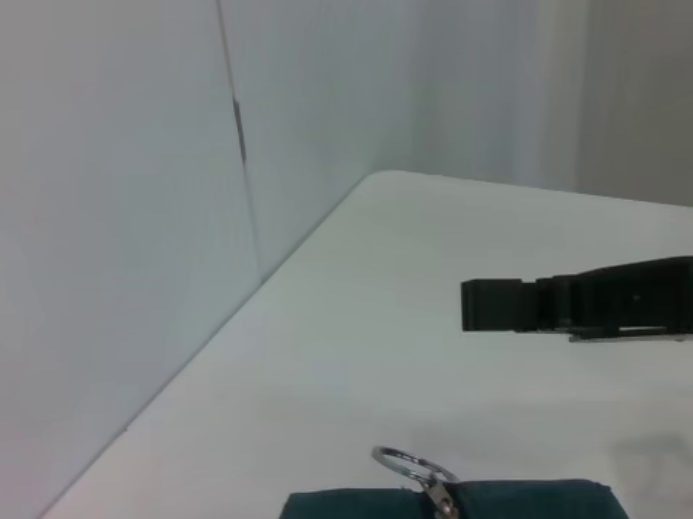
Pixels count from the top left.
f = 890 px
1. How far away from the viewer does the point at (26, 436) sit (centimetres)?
46.6 cm
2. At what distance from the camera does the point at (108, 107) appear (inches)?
18.7 in
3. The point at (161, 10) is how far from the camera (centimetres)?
50.0 cm
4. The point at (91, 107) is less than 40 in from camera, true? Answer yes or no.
yes
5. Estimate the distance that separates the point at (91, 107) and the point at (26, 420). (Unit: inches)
6.5 in
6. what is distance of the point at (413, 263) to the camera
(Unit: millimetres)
678 mm
